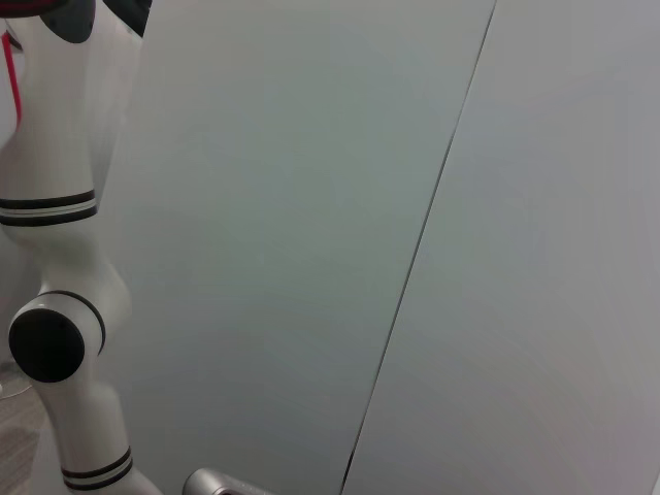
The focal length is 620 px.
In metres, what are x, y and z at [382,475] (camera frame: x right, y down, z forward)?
(0.057, 0.286, 0.791)

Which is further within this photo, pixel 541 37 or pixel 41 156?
pixel 541 37

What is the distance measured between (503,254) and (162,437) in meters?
0.48

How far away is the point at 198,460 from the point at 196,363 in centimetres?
12.5

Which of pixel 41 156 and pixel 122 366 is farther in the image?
pixel 122 366

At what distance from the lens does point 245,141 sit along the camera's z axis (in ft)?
2.49

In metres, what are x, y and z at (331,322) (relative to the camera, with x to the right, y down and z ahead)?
(-0.007, 0.091, 0.776)

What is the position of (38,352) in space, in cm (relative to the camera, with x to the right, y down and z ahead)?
(-22.4, 7.8, 47.4)

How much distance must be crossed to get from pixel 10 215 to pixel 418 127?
467 mm

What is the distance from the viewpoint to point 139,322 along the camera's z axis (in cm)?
77.9

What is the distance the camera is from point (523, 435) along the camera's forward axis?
2.577 ft

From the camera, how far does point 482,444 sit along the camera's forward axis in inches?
30.97

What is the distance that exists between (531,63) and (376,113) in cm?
19.3

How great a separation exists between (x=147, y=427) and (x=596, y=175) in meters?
0.63

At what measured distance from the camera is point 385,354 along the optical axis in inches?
30.66

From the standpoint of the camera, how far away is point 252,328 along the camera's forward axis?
77.7 centimetres

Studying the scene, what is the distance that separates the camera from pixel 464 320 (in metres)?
0.78

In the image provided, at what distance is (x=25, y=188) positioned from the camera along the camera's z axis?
449 millimetres

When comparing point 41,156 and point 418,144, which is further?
point 418,144

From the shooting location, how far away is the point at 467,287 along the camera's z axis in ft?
2.53

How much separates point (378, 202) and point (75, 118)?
0.39m
